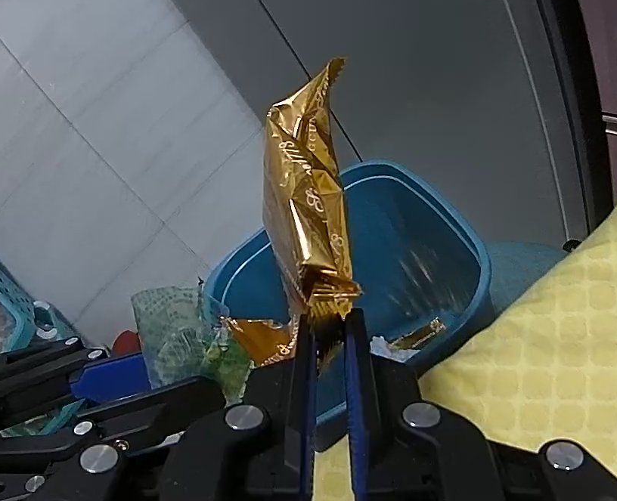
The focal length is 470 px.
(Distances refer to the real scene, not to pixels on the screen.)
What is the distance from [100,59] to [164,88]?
0.203 m

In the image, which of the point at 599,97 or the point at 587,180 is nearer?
the point at 599,97

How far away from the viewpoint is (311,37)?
80.8 centimetres

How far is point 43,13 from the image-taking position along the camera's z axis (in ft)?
3.070

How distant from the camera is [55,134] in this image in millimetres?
1076

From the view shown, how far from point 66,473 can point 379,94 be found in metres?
0.828

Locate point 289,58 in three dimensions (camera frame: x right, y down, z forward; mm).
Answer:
(-42, -410, 931)

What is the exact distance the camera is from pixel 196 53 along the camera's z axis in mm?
1200

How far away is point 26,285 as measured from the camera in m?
1.161

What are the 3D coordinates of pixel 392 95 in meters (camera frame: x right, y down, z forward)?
(0.149, -0.273, 0.777)

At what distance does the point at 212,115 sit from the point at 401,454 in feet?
4.364

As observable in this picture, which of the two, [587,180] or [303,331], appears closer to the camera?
[303,331]

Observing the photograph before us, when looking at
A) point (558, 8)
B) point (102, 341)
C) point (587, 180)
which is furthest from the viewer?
point (102, 341)

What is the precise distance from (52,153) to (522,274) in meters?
1.151

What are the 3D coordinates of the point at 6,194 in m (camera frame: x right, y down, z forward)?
(-0.817, -0.134, 1.051)

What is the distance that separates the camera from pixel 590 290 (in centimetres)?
15.2

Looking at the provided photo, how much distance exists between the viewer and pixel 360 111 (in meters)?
0.905

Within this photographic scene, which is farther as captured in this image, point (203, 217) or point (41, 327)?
point (203, 217)

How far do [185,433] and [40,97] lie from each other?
1.238 meters

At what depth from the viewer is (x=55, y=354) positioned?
186 mm

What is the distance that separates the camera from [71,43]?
1.009 metres

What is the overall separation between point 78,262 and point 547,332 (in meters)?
1.317

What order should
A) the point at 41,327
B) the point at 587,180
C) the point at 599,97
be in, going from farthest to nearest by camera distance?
the point at 41,327 > the point at 587,180 > the point at 599,97
